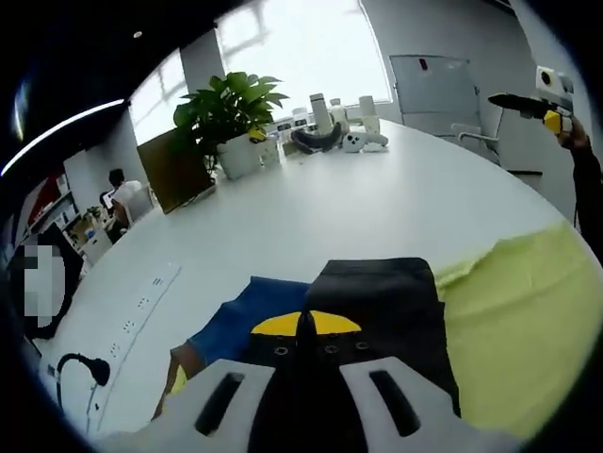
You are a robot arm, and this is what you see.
Where along the depth axis is pixel [283, 131], counting from the camera, in mm? Answer in a sentence.
Answer:
From the viewpoint of this photo, pixel [283, 131] is 678 mm away.
Please give distance of pixel [283, 131] from the white bench seen at [310, 218]. Give it in mm. Answer in a sentence.
Answer:
The direct distance between pixel [283, 131] and the white bench seen at [310, 218] works out to 546 mm.
Determine whether pixel [139, 191] is positioned farther from the camera than the white bench seen at [310, 218].
Answer:
Yes.
Pixel [460, 139] or pixel [306, 230]: which one is nearer the camera? Answer in a sentence.
Answer:
Of the two, pixel [460, 139] and pixel [306, 230], the one nearest the camera is pixel [306, 230].
How far from pixel [453, 199] is pixel [139, 191], in mm? Answer in a sentence.
Answer:
The actual distance between pixel [139, 191] and pixel [453, 199] is close to 2546 mm.
What's the depth of pixel [350, 159] in this frame, in mm? Tell me briefly.
Answer:
Pixel [350, 159] sits 455 mm from the camera.
What distance is there between pixel [141, 263] and pixel [460, 139], in mm? Tell me briefly.
Answer:
Pixel [141, 263] and pixel [460, 139] are 1525 mm apart.
